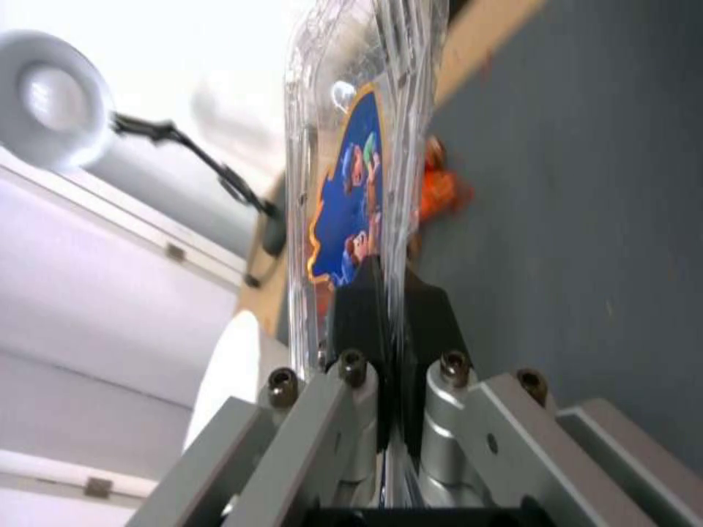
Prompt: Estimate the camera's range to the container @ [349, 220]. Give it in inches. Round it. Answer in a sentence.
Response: The range from the camera to the container @ [349, 220] is 6 inches.

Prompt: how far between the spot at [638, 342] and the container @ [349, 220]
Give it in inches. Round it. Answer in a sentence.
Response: From the spot at [638, 342] to the container @ [349, 220] it is 6 inches.

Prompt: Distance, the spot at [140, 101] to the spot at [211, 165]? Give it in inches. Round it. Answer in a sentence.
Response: Taking depth into account, the spot at [140, 101] and the spot at [211, 165] are 9 inches apart.

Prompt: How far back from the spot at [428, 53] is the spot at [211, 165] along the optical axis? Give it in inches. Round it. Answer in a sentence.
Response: Taking the spot at [428, 53] as the reference, the spot at [211, 165] is farther away by 23 inches.

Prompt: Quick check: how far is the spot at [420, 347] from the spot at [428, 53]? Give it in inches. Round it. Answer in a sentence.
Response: The distance separating the spot at [420, 347] and the spot at [428, 53] is roughly 3 inches.

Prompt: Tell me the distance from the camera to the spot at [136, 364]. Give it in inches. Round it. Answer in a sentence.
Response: In this image, the depth of the spot at [136, 364] is roughly 40 inches.

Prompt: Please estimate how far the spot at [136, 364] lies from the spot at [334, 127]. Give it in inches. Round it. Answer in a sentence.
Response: Between the spot at [136, 364] and the spot at [334, 127], the distance is 43 inches.

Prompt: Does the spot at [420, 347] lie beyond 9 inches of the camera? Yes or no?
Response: No.

